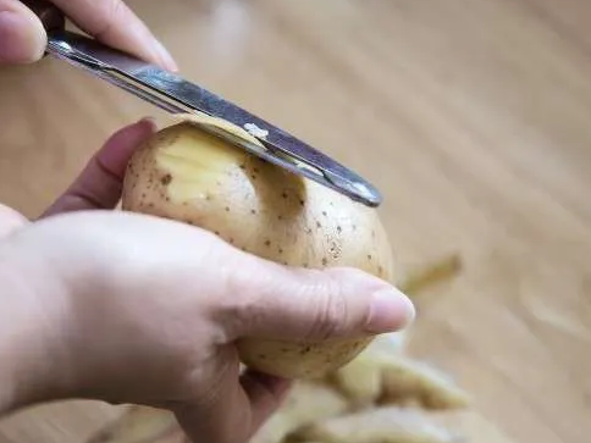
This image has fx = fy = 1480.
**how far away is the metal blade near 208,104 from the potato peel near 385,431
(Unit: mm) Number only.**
162

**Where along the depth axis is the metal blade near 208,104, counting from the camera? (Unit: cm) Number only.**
43.1

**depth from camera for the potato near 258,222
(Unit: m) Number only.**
0.432

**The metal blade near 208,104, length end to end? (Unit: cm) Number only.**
10.8

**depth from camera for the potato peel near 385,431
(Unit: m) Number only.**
0.537

